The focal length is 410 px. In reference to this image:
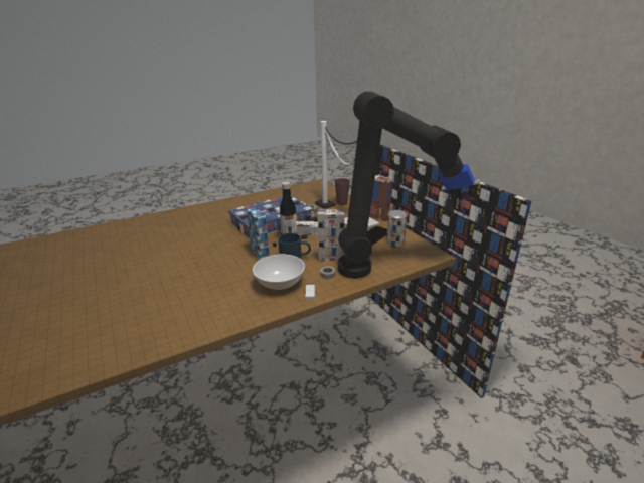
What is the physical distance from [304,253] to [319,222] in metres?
0.14

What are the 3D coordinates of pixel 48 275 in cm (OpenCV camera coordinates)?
(-92.1, 11.4, 136.7)

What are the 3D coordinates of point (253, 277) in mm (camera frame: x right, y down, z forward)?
(-226, 117, 1331)

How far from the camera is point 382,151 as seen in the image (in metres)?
2.17

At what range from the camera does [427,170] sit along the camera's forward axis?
190.3 cm

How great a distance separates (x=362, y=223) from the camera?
124.5cm

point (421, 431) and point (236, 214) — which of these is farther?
point (421, 431)

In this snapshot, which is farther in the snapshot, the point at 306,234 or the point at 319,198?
the point at 319,198

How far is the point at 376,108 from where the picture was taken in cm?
107.5

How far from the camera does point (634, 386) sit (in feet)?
6.56

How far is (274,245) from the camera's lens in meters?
1.50

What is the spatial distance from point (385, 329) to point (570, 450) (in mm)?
1030

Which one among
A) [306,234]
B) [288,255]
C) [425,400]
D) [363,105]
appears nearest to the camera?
[363,105]

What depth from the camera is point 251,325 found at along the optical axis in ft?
3.67

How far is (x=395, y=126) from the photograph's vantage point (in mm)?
1122

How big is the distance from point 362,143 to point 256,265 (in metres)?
0.50

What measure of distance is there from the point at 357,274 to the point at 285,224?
0.35m

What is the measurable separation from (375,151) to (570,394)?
65.48 inches

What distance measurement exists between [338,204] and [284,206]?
0.44 metres

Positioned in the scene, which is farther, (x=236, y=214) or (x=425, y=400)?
(x=425, y=400)

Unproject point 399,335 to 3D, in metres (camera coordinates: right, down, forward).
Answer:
(0.454, 0.548, 2.360)

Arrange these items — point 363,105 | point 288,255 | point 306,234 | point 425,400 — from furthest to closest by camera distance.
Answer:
point 425,400, point 306,234, point 288,255, point 363,105

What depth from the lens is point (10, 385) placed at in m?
0.94
